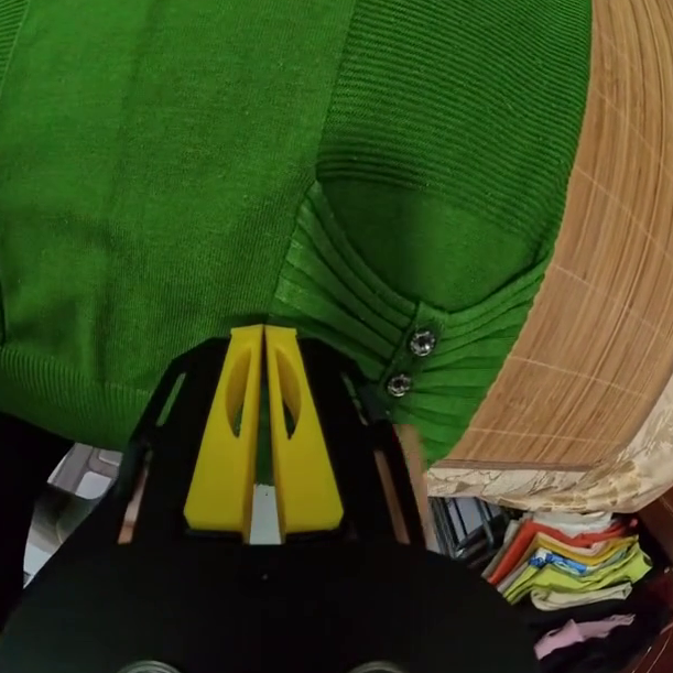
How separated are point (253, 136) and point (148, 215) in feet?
0.234

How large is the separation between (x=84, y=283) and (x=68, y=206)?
1.96 inches

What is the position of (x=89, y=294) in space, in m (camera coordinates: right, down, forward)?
(-0.152, -0.028, 0.149)

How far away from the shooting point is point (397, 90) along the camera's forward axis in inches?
5.24

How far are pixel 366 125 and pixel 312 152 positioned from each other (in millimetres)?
33

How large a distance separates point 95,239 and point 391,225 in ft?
0.561

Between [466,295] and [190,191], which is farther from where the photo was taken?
[466,295]

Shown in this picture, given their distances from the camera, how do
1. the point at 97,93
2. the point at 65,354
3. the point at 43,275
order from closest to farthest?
the point at 97,93
the point at 43,275
the point at 65,354

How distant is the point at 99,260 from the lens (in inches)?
5.58

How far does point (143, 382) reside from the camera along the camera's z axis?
0.182 m

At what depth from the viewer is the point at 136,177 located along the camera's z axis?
128 millimetres

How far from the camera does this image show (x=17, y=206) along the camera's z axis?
0.369 feet

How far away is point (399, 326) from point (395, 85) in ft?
0.444

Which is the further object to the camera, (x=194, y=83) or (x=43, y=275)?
(x=43, y=275)

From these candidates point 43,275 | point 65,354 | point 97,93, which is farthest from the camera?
point 65,354

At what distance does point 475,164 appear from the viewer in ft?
0.506

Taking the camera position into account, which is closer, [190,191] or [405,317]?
[190,191]

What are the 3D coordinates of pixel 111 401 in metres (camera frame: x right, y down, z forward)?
(-0.167, 0.049, 0.185)

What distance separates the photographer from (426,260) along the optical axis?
0.173 meters

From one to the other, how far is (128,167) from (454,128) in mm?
179

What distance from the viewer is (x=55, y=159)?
0.109 m

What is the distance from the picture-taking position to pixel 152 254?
14.8 centimetres

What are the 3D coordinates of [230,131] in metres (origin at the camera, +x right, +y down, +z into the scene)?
(-0.048, -0.105, 0.129)
